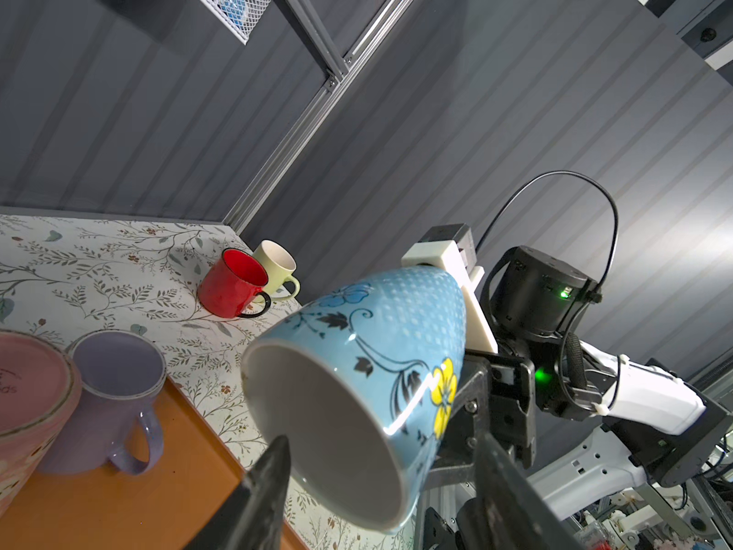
Of pixel <226, 530> and pixel <143, 142>, which is a longer way from the camera? Answer in JSON. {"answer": "pixel <143, 142>"}
Let me check the distance from pixel <153, 498> to pixel <687, 368>. Answer in cm. Answer in JSON. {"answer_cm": 94.6}
Which is nearest the camera out of pixel <203, 449> and pixel <153, 498>? Answer in JSON. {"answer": "pixel <153, 498>"}
How far from the camera would you say pixel <687, 368> is (cm)? Answer in JSON. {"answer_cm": 62.4}
How far into the scene is pixel <577, 201>, counting from the camera (cm)? Answer in JSON. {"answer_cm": 64.4}
How much distance lies between pixel <577, 201> and pixel <529, 104>, point to point (cm)? Answer in JSON. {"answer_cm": 22.1}
What is the distance between the camera and pixel <529, 104> (cm)? Answer in JSON. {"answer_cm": 64.8}
